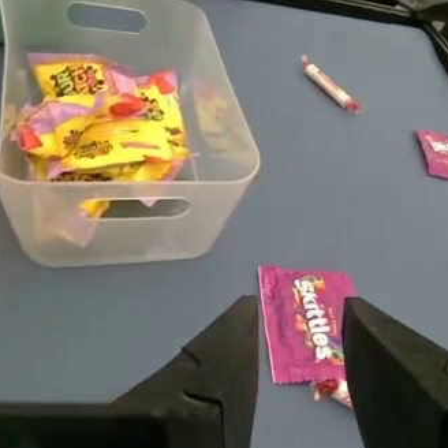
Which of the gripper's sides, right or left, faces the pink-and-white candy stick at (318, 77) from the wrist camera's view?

Right

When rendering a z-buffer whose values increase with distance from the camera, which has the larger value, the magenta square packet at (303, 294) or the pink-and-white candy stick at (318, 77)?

The pink-and-white candy stick

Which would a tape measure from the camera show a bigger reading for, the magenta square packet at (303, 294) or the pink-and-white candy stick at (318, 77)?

The pink-and-white candy stick

